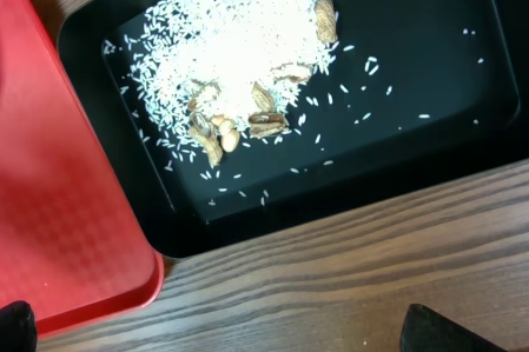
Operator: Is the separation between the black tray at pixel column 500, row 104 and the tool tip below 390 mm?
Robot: Yes
